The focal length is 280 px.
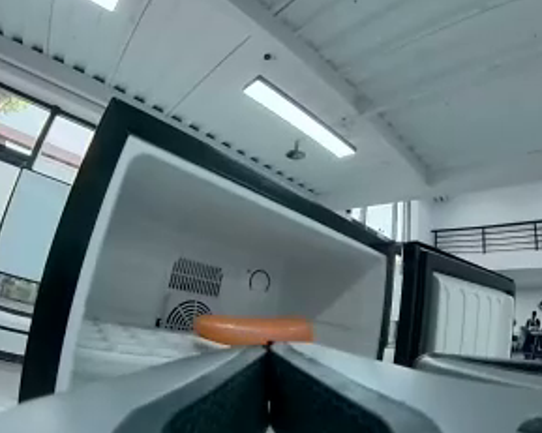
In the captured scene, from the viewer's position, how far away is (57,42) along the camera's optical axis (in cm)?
218.2

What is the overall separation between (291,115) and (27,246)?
8.592 feet

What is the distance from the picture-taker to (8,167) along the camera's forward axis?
2459 millimetres

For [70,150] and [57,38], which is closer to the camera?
[57,38]

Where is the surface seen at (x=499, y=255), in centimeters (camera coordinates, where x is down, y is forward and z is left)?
(72.4, 426.9, -407.0)

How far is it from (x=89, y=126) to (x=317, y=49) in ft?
9.226

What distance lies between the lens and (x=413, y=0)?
1.476 meters

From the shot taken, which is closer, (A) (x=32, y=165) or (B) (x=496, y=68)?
(B) (x=496, y=68)

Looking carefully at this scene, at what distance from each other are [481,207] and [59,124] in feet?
22.309

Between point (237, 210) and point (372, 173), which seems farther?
point (372, 173)

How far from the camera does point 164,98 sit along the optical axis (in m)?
3.002

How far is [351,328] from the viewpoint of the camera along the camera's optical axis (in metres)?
0.421

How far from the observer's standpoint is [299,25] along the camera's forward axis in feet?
6.077

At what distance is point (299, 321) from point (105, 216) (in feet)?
0.917

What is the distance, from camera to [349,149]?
2627mm

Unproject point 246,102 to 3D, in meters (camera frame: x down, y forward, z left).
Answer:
(-1.221, 2.873, 0.257)

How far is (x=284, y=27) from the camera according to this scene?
181.3cm
